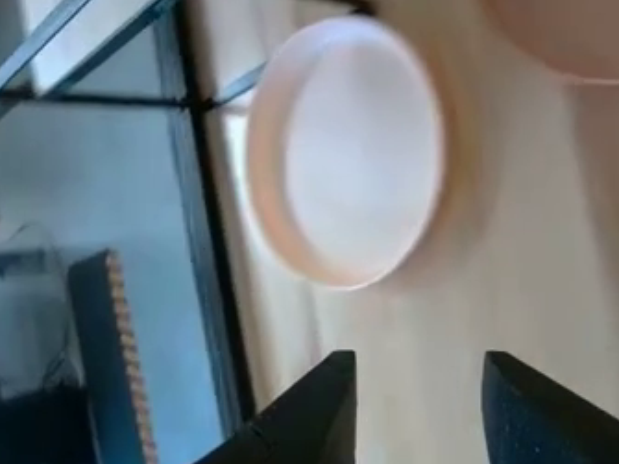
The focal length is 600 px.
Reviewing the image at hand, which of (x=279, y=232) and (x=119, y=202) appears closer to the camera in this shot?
(x=279, y=232)

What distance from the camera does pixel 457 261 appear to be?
0.375 metres

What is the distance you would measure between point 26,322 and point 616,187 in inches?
128.81

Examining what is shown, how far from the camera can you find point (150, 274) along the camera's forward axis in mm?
2377

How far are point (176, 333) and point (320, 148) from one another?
192.8 centimetres

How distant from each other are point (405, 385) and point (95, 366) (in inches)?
103.52

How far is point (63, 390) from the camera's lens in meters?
2.849

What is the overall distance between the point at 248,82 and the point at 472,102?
216 mm

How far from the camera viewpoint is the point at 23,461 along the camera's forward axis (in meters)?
2.689

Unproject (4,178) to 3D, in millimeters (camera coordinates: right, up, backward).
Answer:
(-1594, 275, -3351)

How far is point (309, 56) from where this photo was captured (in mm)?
450

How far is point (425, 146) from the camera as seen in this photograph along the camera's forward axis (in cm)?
38.7

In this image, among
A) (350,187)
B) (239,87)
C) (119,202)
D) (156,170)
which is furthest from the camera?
(119,202)

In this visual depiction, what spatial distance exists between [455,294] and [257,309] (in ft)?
0.662

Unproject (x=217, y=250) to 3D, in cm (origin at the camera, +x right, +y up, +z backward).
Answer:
(-8.0, -1.7, -54.5)

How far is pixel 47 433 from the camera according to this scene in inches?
108.96

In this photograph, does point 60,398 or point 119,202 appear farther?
point 60,398

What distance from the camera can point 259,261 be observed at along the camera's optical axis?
51.8 centimetres

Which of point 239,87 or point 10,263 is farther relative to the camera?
point 10,263

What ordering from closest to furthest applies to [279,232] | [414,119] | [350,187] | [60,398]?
1. [414,119]
2. [350,187]
3. [279,232]
4. [60,398]

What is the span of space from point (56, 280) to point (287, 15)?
2.812 meters

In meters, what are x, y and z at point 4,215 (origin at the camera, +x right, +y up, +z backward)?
(-1.622, 0.082, -3.395)

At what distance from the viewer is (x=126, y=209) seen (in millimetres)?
2469
